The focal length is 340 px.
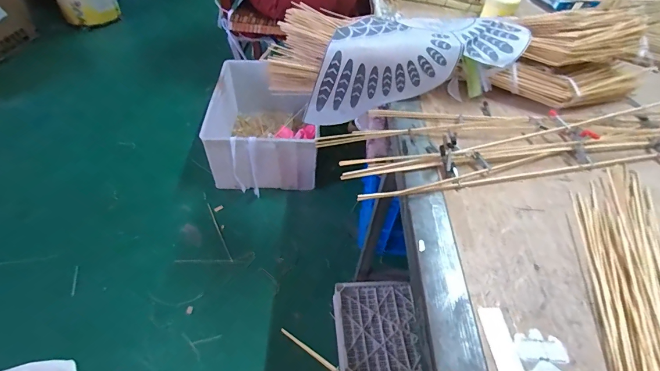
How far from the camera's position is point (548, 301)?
1.410ft

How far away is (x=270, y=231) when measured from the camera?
1.271m

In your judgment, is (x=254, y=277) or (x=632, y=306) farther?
(x=254, y=277)

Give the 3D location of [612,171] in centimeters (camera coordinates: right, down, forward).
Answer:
(46.5, -2.4, 57.9)

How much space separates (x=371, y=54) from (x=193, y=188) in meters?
0.947

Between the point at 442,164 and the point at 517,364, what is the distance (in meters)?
0.292

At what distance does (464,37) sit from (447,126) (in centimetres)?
18.1

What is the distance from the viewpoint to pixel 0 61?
175.0cm

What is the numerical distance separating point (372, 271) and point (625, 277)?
0.642m

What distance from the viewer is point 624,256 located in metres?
0.471

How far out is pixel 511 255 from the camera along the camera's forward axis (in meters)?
0.467

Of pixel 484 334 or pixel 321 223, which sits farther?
pixel 321 223

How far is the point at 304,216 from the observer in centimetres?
134.5

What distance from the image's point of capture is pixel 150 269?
1.173m

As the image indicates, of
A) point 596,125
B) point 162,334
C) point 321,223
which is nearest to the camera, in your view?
point 596,125

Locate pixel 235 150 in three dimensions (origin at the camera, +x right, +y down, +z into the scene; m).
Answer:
(-0.332, -0.122, 1.175)

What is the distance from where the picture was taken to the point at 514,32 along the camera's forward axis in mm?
662

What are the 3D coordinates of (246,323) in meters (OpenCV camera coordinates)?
(-0.257, 0.416, 1.035)

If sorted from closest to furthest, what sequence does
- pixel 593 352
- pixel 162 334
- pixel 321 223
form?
pixel 593 352 < pixel 162 334 < pixel 321 223

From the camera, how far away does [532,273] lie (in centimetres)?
45.4

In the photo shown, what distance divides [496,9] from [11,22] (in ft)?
7.127

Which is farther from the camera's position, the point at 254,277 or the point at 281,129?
the point at 281,129

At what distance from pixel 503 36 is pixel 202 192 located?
3.605 ft
